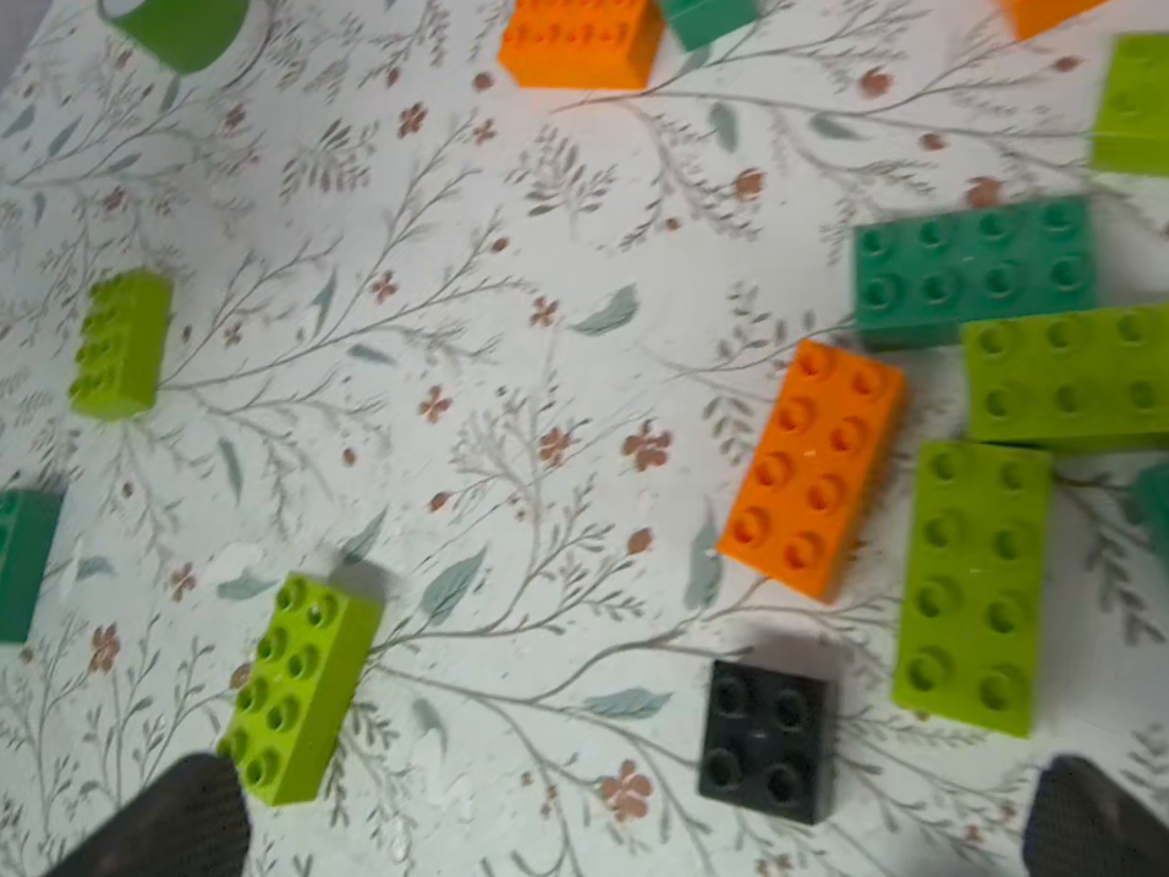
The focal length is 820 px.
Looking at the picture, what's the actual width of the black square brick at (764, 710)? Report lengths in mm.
about 32 mm
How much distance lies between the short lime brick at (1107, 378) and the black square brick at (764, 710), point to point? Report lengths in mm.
about 118 mm
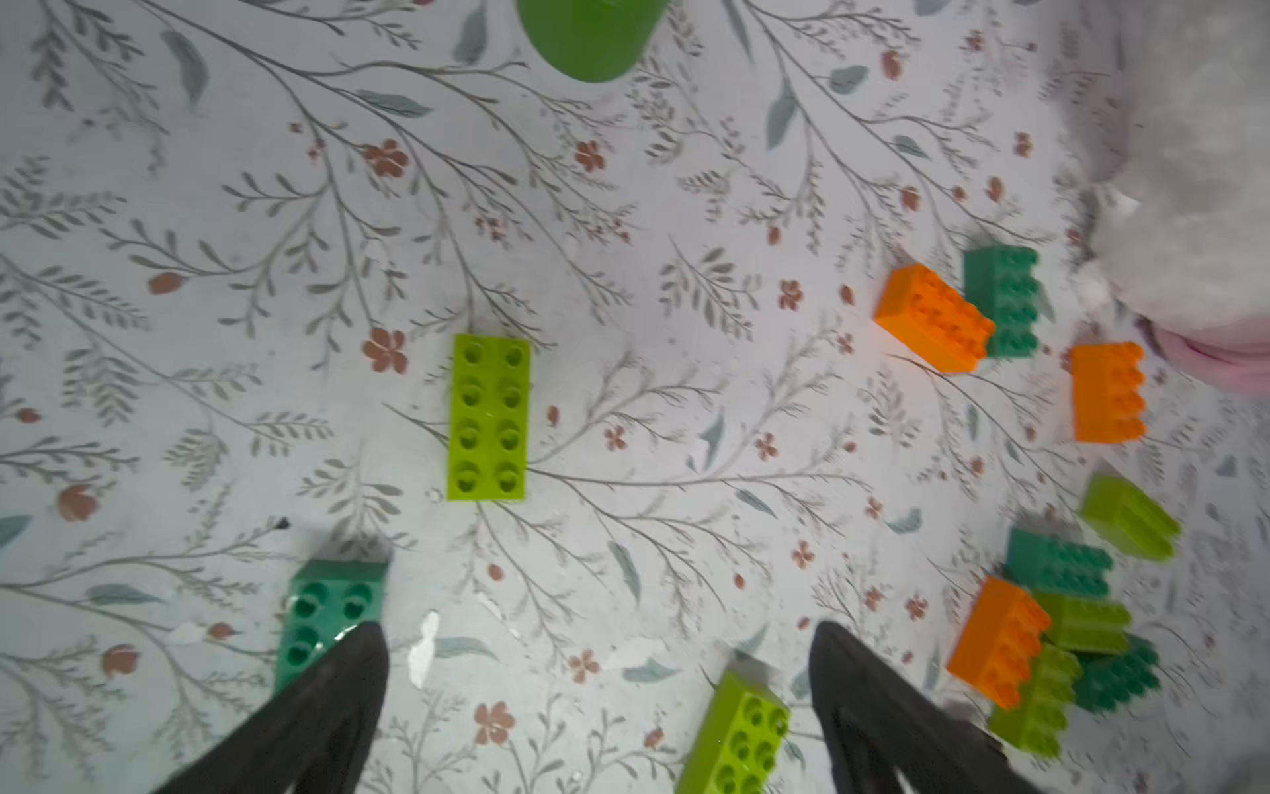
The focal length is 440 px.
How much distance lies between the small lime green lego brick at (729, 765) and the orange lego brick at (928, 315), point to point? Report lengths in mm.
about 248 mm
